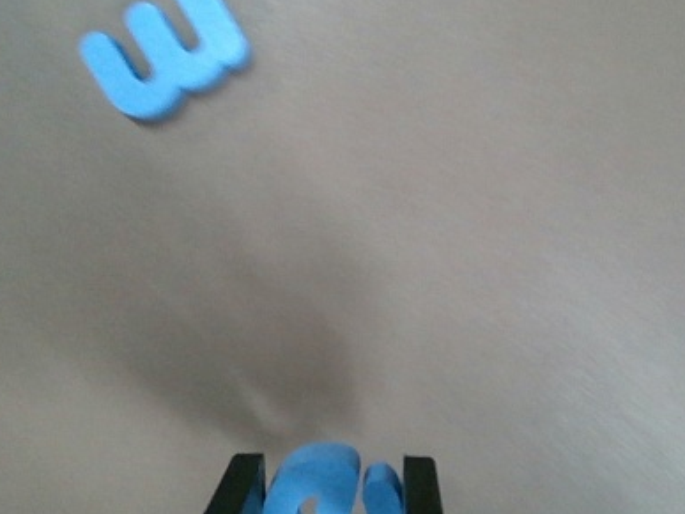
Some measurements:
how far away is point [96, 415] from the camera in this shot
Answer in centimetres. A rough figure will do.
19
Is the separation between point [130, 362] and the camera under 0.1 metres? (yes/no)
no
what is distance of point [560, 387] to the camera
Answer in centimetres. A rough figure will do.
19
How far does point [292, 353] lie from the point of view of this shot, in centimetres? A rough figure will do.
19
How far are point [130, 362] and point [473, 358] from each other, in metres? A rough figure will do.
0.09
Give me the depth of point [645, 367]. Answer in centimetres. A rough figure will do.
19
